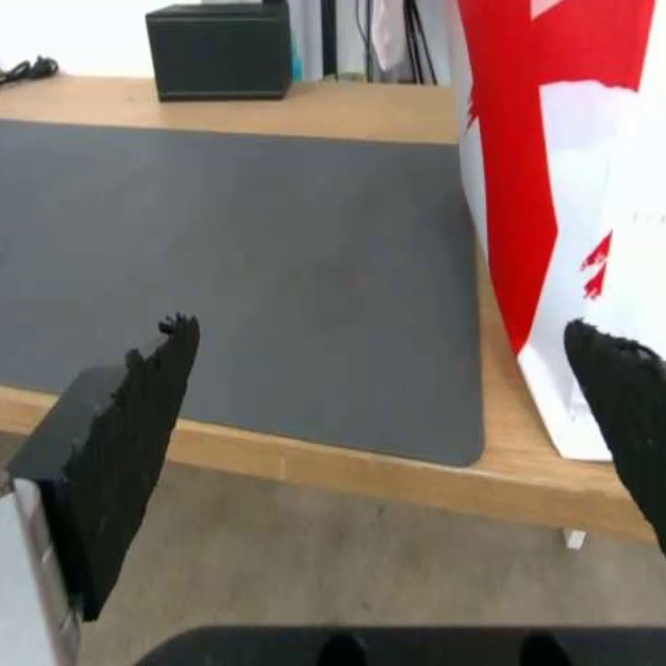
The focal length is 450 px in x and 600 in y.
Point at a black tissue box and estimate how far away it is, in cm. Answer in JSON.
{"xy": [219, 51], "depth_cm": 68.6}
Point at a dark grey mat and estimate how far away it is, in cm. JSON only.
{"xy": [180, 231], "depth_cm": 41.4}
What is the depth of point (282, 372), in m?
0.288
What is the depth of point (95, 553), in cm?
8.1
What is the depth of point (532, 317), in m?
0.232
